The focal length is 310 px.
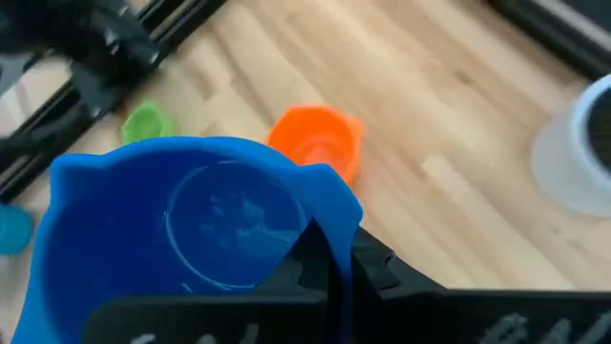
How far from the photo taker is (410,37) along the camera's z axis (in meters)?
0.32

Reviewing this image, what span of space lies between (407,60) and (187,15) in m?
0.29

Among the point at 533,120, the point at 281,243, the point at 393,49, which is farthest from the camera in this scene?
the point at 393,49

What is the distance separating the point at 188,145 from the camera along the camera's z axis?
91 millimetres

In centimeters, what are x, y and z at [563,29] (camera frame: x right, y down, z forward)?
(22.9, -12.7, 26.9)

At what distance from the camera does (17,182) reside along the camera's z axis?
44.2cm

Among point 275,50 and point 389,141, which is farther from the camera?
point 275,50

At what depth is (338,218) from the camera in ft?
0.26

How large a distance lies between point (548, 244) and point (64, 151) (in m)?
0.58

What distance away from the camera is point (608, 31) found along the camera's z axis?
0.26 metres

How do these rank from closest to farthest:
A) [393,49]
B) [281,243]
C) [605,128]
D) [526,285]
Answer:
[281,243], [605,128], [526,285], [393,49]

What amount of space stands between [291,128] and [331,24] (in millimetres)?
149

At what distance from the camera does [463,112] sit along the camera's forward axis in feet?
0.96

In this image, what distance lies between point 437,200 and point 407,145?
0.06 meters

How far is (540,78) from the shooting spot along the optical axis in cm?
27.9

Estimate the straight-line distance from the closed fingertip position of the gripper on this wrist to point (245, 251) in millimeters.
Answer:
41

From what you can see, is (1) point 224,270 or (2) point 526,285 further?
(2) point 526,285

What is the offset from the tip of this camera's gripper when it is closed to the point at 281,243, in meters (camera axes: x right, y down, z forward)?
(-0.019, 0.009, 0.017)

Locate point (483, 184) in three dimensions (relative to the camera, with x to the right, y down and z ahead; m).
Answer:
(0.162, 0.010, 0.276)

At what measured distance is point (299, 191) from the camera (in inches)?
3.14

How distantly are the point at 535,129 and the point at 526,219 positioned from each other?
0.08m

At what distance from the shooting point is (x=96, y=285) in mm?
104

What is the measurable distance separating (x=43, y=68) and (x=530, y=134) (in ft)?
2.19

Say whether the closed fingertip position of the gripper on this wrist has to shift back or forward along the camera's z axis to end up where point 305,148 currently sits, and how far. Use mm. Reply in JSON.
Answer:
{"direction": "forward", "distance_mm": 200}

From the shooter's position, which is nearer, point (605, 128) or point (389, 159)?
point (605, 128)

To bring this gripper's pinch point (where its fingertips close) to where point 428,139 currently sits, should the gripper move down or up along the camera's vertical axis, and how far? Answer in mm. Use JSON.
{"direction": "up", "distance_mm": 52}

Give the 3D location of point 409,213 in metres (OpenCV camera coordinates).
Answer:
(0.099, 0.037, 0.290)
